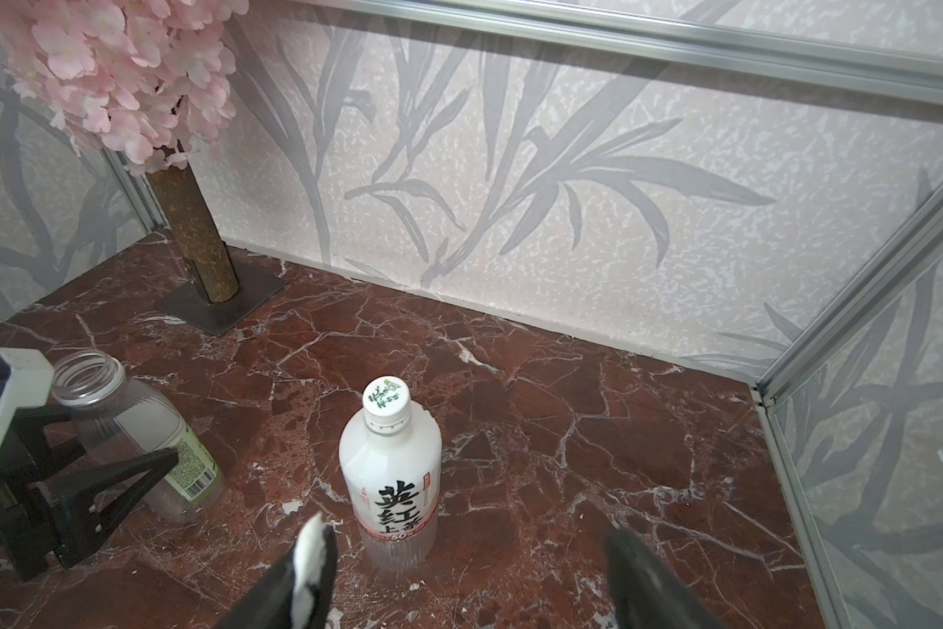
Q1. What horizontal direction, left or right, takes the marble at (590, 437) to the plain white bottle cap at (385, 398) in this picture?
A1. left

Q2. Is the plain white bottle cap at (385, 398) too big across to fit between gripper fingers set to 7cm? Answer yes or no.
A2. no

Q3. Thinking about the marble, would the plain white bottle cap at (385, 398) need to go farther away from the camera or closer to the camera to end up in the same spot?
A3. farther

